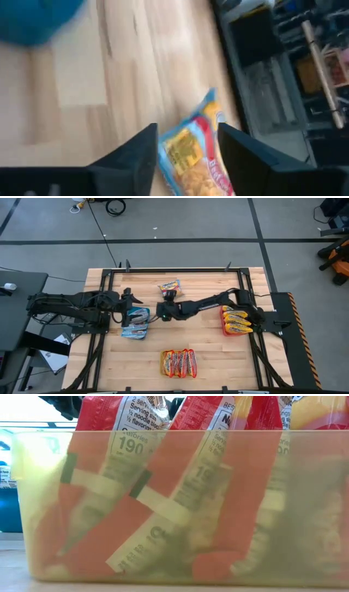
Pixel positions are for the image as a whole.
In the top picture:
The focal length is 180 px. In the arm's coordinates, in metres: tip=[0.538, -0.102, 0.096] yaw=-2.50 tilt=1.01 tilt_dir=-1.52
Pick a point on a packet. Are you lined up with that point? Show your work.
Packet: at (196, 152)
Going straight down, the gripper lands at: (123, 146)
Gap right in the picture ≈ 0.063 m
Gap up in the picture ≈ -0.004 m
Picture right, in the arm's axes = (cos(yaw), sin(yaw)) = (cos(-2.50), sin(-2.50)) = (-0.801, -0.598)
Picture up, in the arm's axes = (-sin(yaw), cos(yaw)) = (0.598, -0.801)
Move = gap right × picture right + gap up × picture up = 0.063 × (-0.801, -0.598) + (-0.004) × (0.598, -0.801) = (-0.053, -0.034) m
New position = tip + move = (0.538, -0.102) + (-0.053, -0.034) = (0.485, -0.136) m
Distance to move = √((-0.053)² + (-0.034)²) = 0.063 m
Lined up (within 0.02 m)? 0.063 ≥ 0.02, so no
